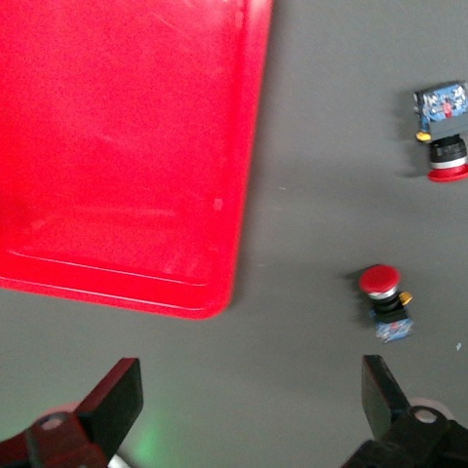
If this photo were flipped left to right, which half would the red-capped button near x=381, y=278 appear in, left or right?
left
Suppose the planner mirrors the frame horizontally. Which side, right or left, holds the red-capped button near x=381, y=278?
left
